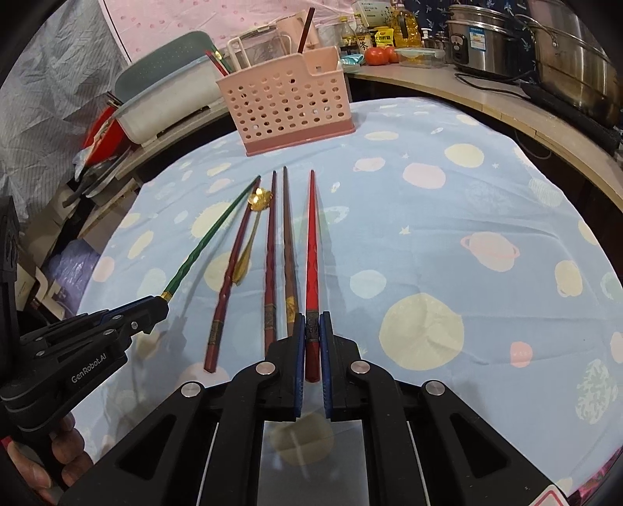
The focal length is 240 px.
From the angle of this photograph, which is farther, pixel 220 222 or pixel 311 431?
pixel 220 222

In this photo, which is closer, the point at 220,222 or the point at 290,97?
the point at 220,222

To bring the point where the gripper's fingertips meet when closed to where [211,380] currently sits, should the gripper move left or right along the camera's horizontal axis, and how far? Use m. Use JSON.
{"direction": "left", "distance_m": 0.071}

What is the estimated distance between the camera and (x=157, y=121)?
538 millimetres

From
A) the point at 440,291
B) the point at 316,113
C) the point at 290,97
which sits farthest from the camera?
the point at 316,113

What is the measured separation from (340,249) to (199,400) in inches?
5.90

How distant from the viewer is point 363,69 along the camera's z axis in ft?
1.986

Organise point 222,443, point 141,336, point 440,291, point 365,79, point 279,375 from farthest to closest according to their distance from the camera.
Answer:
point 365,79
point 141,336
point 440,291
point 279,375
point 222,443

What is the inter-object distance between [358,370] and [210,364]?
0.387 feet

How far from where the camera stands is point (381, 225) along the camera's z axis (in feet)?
0.631

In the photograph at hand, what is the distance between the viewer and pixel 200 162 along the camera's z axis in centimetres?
41.7

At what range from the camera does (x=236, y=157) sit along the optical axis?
1.227 ft

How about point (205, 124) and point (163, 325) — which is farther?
point (205, 124)

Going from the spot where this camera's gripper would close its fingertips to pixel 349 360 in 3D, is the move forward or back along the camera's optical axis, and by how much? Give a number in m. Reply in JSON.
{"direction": "back", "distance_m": 0.046}

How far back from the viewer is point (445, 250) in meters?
0.161

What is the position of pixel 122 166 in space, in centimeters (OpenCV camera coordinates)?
(-66.9, -33.6, 59.6)

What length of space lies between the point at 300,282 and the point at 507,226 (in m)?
0.184

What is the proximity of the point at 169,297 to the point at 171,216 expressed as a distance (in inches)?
7.47

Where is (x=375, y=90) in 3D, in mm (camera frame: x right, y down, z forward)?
(203, -555, 622)

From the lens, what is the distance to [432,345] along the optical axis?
0.403 feet

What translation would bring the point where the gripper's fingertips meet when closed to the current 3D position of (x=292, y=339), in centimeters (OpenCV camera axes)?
(-1.0, -0.5, -3.3)

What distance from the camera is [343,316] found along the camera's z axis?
15.1 centimetres

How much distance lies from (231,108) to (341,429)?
0.404 meters

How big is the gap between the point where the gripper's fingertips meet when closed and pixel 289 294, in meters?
0.044

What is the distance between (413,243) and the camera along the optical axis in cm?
17.3

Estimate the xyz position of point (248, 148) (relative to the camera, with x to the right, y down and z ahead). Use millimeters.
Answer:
(-107, -188, 357)

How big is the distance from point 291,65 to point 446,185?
0.832ft
